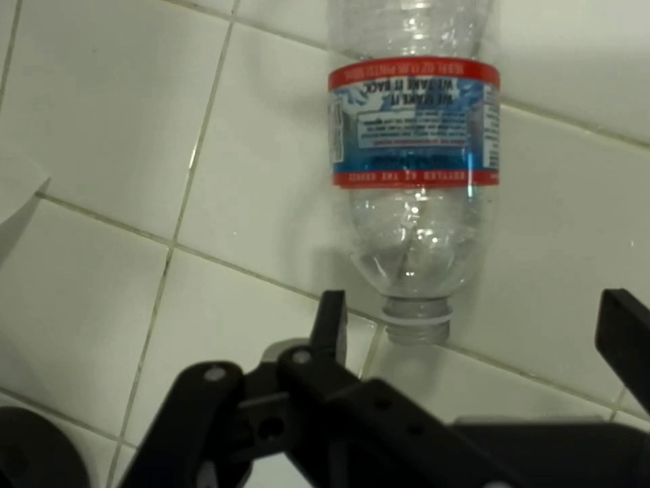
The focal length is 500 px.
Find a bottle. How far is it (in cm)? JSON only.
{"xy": [414, 87], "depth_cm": 15.9}
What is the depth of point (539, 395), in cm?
22.3
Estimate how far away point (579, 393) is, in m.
0.220
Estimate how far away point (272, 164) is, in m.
0.233
